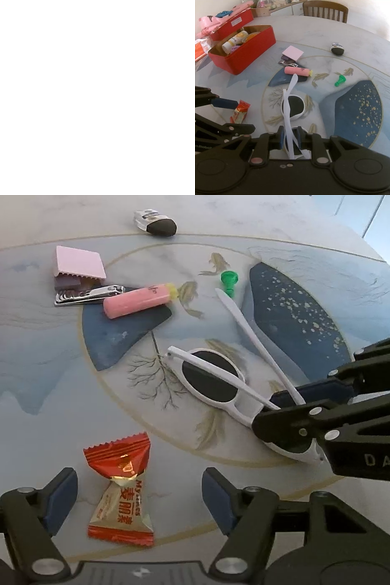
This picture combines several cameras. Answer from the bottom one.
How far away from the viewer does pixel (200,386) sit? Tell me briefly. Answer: I'd say 20.8 cm.
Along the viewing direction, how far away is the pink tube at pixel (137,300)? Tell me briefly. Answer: It's 22.6 cm away.
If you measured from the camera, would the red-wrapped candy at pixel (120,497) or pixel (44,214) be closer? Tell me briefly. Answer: Going with the red-wrapped candy at pixel (120,497).
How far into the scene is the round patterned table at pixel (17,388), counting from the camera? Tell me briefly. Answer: Approximately 17.5 cm.
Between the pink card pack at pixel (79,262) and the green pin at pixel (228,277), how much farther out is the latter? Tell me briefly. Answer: Approximately 4.3 cm.
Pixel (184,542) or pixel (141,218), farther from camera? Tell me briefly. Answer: Pixel (141,218) is deeper.
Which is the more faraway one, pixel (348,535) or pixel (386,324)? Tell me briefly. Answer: Pixel (386,324), it's more distant.
